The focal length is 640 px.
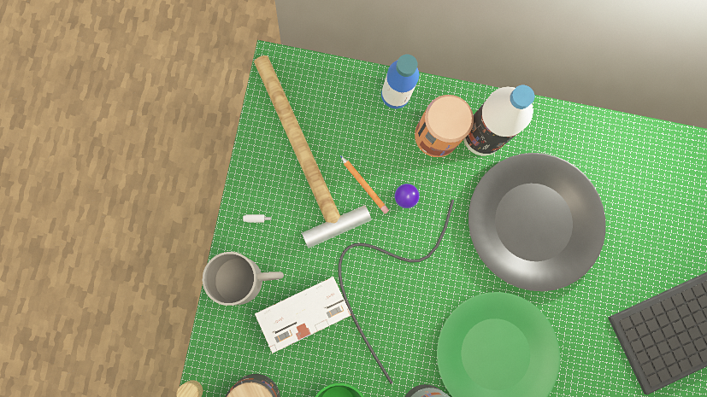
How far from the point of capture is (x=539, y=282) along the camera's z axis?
101.8 cm

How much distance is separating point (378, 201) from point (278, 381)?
32.2cm

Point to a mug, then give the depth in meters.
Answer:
(234, 278), 1.005 meters

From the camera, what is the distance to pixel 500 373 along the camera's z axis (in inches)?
39.55

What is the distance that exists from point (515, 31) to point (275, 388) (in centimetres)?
76.2

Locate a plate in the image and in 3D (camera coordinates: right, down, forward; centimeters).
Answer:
[537,222], at (30.1, 3.9, 104.6)

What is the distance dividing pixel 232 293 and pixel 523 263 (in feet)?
1.530

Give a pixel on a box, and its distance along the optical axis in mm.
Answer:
[303, 314], 932 mm

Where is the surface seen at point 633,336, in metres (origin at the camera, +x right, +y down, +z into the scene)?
(0.443, 0.219, 1.012)

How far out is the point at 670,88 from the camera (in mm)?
1305

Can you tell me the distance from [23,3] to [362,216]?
134.5 cm

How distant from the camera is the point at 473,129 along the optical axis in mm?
997

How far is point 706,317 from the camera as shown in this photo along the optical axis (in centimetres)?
102.4

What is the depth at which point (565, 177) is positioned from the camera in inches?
41.36

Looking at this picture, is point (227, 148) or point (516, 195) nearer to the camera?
point (516, 195)

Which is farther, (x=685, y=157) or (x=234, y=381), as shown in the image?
(x=685, y=157)

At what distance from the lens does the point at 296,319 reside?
930 mm

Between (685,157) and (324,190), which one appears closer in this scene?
(324,190)

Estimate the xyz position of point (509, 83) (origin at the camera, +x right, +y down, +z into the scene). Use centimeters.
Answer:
(35.0, -25.9, 143.6)

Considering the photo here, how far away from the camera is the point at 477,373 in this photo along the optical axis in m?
1.003
